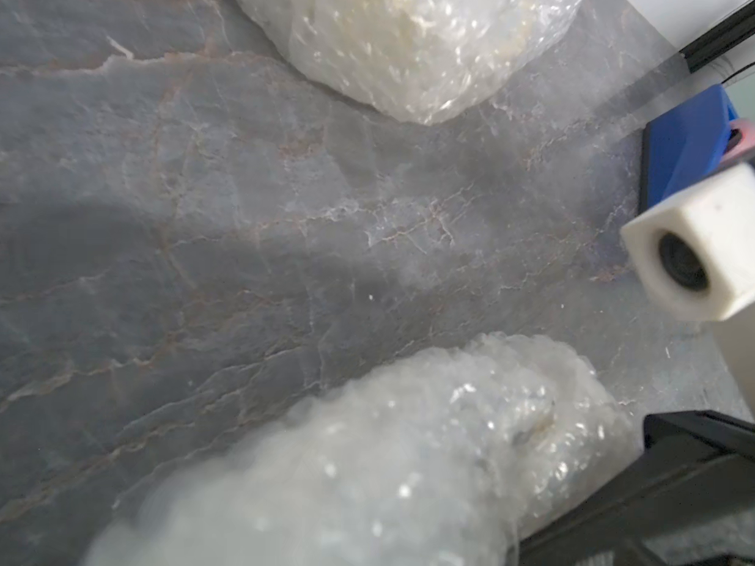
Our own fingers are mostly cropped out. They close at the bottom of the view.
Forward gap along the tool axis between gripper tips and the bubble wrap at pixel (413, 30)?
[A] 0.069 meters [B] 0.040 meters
[A] 0.069 meters

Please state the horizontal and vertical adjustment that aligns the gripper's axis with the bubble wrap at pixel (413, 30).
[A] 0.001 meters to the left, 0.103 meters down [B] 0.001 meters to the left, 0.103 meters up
[B] 0.001 meters to the left, 0.103 meters up

